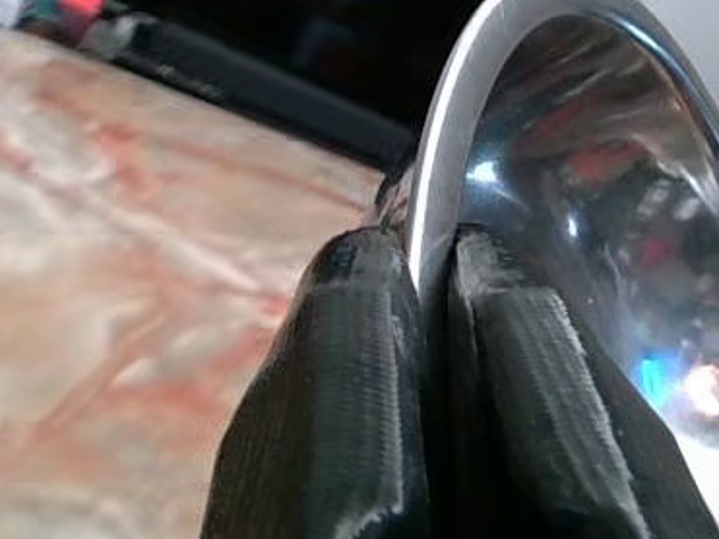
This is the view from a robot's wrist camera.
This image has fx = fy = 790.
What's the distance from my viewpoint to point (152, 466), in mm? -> 343 mm
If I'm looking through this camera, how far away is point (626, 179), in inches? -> 7.7 in
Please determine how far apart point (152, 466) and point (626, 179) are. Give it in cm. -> 23.8 cm
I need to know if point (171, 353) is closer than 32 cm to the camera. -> No
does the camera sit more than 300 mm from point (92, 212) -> Yes
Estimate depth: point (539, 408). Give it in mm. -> 64 mm
